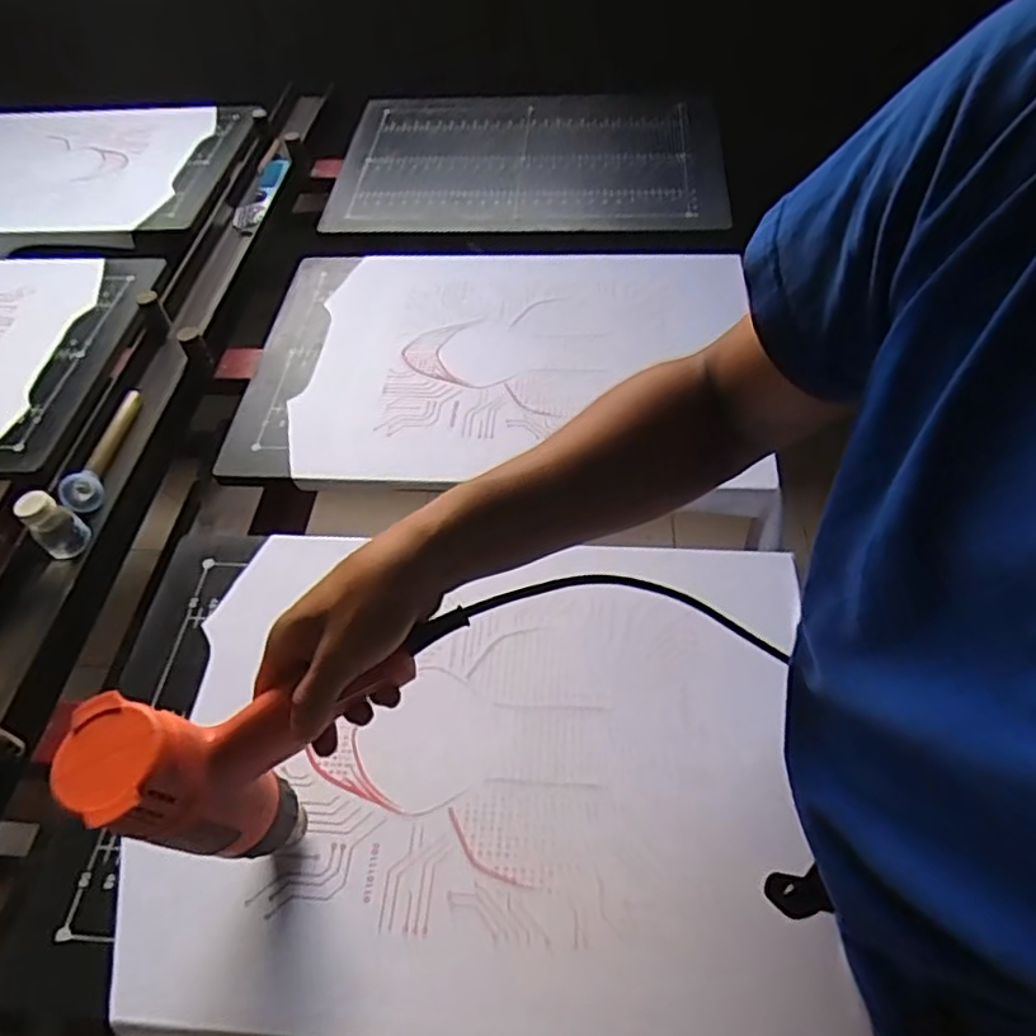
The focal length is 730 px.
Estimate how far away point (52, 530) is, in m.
0.687
